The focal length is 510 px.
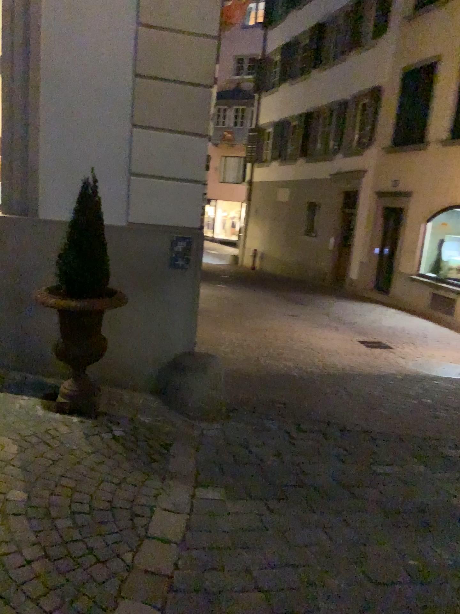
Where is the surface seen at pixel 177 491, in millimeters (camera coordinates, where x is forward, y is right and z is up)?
(2590, -263, -972)

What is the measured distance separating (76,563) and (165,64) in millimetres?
2961

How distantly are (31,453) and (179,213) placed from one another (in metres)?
1.84

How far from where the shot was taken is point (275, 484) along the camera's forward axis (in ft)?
9.29

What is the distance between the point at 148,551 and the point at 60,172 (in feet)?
8.04

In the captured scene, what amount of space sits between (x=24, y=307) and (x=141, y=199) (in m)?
1.11

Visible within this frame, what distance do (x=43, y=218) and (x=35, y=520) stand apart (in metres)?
2.05

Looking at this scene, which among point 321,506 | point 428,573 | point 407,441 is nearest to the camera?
point 428,573

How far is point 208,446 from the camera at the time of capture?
10.6ft

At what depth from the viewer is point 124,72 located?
3.37 metres

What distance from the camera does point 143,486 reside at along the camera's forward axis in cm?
256

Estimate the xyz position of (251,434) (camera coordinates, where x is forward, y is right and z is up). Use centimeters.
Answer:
(355, 16, -93)

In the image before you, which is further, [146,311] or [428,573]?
[146,311]

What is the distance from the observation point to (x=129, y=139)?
3463 mm

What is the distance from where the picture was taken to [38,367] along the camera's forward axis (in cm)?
362

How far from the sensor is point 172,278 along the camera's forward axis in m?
3.64

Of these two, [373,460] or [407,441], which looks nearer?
[373,460]

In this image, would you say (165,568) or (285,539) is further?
(285,539)

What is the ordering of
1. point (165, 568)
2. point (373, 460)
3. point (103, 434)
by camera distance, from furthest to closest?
point (373, 460) > point (103, 434) > point (165, 568)

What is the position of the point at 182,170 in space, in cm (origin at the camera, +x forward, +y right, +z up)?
(356, -33, 91)

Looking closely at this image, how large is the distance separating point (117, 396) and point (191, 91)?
7.13 ft

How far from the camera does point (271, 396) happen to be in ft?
14.5

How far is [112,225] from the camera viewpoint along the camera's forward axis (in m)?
3.52
